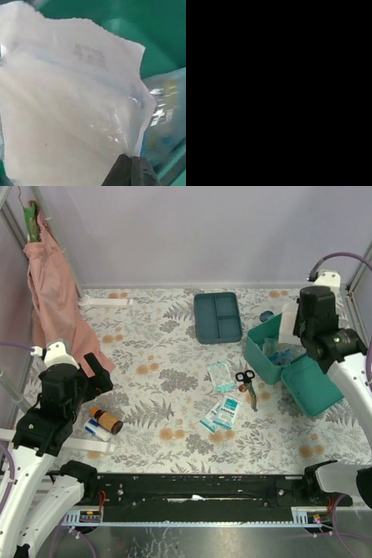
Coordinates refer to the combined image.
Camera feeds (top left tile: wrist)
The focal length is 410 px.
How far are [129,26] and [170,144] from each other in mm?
137

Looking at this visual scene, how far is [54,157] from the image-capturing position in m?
0.161

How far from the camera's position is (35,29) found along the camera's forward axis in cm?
16.3

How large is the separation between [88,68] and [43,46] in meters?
0.019

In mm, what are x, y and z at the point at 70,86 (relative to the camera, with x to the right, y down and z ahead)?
(-8, -2, 153)

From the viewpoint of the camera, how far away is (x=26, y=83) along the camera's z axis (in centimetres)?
15.8

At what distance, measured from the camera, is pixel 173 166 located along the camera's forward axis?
290 millimetres

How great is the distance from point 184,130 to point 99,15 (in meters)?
0.142

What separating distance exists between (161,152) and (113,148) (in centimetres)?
23.2

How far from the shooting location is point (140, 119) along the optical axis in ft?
0.491

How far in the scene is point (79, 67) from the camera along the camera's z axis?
157mm

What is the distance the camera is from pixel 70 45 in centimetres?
16.2

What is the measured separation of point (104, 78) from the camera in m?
0.155

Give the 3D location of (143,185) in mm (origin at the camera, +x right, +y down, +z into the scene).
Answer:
(14, 25, 109)
